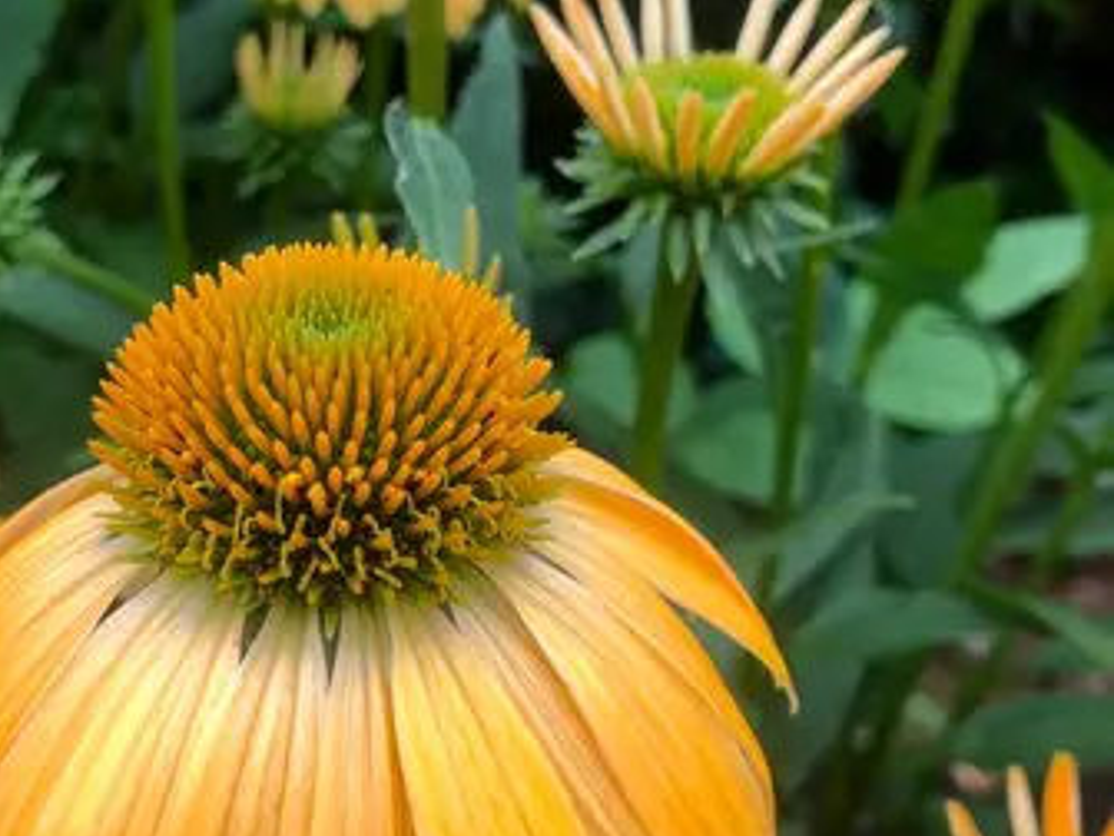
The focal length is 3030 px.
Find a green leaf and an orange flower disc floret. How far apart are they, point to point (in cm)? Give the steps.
Green leaf: pixel (495, 147), depth ~ 33.6 cm
Orange flower disc floret: pixel (326, 426), depth ~ 25.3 cm
Offset in the image plane ~ 3.5 cm
Depth offset = 33.6 - 25.3 = 8.3 cm
Straight-line distance = sqrt(offset in the image plane**2 + depth offset**2) = sqrt(3.5**2 + 8.3**2) = 9.0 cm
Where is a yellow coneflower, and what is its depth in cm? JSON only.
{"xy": [329, 721], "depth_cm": 23.6}
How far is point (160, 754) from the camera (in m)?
0.236
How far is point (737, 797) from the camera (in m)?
0.241
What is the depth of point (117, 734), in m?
0.237
